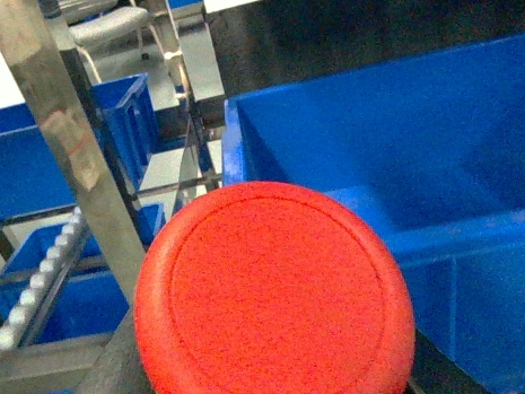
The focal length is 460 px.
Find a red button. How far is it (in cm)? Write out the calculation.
Position in the image: (273, 303)
Opposite edges: (137, 296), (408, 296)
Apparent size = 408 − 137 = 271 px
True size ≈ 3.8 cm
Depth = focal length × true size ÷ apparent size = 460 × 3.8 ÷ 271 = 6.5 cm
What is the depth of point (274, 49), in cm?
57.6
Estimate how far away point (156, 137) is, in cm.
112.1
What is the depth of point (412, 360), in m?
0.063
